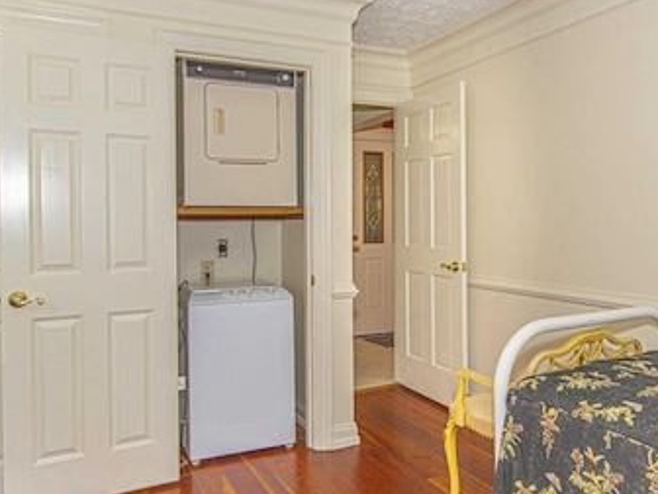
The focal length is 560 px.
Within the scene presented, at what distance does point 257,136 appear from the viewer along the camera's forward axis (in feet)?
10.4

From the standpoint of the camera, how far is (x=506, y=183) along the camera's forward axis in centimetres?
342

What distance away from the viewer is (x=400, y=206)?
14.0 ft

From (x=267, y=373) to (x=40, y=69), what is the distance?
1.86 metres

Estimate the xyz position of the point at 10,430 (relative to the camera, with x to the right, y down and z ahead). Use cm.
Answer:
(-135, 78, 248)

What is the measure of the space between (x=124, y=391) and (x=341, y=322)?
1190mm

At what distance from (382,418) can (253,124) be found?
201cm

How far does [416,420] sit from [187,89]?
7.96ft

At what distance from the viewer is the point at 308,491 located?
105 inches

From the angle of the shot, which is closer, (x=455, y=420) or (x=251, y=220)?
(x=455, y=420)

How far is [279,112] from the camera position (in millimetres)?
3232

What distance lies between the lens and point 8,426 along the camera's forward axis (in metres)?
2.47

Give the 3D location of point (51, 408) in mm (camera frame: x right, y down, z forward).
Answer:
(-1221, 714, 2559)

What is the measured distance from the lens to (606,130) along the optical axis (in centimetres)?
273

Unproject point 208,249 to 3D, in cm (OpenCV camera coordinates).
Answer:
(-76, 2, 363)

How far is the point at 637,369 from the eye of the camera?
1.86 m

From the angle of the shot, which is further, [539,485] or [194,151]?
[194,151]

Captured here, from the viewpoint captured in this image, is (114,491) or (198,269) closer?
(114,491)

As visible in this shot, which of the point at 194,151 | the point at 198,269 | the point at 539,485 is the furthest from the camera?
the point at 198,269

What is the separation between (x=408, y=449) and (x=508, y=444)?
1448 mm

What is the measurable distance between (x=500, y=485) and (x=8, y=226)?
2.19 m

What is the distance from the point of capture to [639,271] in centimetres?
259

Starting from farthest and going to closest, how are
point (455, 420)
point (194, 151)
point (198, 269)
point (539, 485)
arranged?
point (198, 269) → point (194, 151) → point (455, 420) → point (539, 485)
